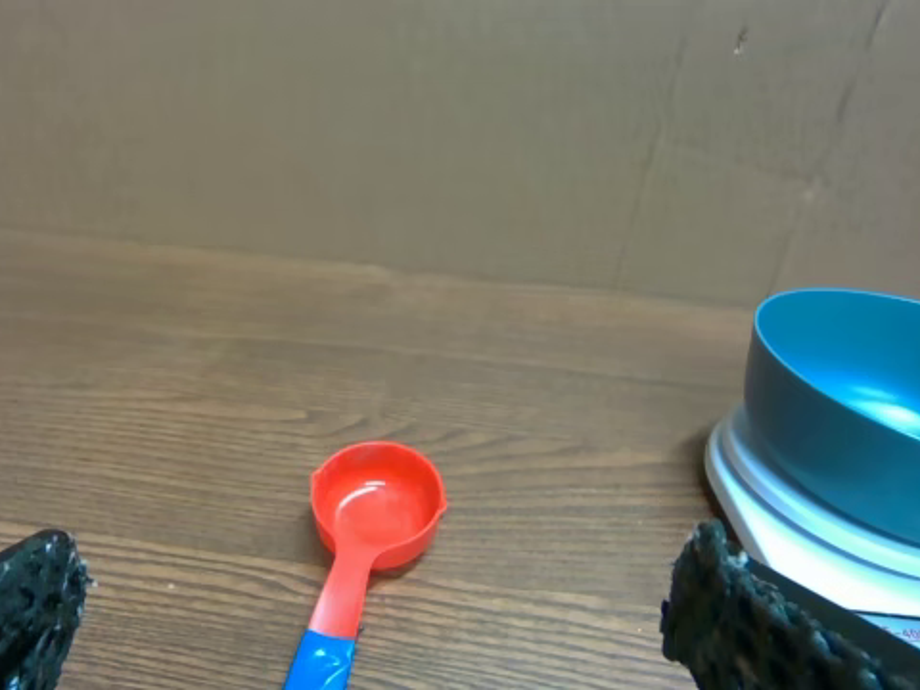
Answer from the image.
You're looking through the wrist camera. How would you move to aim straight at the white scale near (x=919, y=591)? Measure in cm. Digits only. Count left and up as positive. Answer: [-24.1, -15.0]
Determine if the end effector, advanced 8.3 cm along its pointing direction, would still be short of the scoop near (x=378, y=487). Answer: yes
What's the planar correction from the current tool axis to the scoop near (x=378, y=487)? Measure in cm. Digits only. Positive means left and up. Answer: [0.4, -13.6]
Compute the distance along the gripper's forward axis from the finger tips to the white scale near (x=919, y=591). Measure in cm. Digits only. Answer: 13.2
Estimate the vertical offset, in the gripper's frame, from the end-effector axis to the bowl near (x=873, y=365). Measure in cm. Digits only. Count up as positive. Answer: -10.0
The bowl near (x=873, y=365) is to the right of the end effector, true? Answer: yes
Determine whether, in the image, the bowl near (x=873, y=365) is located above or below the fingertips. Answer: above
